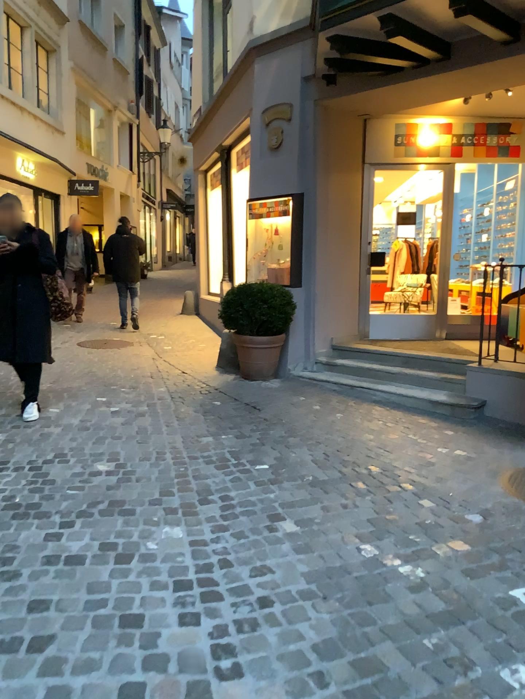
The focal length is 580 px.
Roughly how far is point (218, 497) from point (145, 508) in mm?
399

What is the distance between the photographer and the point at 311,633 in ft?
6.54

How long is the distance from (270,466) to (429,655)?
1757 millimetres

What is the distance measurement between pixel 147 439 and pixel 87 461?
0.53m

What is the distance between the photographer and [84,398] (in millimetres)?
4949

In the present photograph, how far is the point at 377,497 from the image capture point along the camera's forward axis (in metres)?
3.17

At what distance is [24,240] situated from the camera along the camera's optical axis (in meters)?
4.45

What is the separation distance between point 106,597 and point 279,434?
2210 millimetres

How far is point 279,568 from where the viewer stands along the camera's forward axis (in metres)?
2.41

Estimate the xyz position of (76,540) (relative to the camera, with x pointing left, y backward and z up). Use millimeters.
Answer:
(823, -2580, -887)

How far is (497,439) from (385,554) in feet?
7.01

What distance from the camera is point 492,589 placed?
2314 millimetres

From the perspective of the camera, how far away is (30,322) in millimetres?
4461

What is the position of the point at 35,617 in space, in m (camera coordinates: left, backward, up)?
(0.79, -2.03, -0.97)

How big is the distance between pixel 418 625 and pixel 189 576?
893 mm

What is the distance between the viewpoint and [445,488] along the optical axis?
131 inches

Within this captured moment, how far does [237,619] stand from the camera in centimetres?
206

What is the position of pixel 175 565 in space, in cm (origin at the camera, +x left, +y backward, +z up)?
(36, -240, -93)
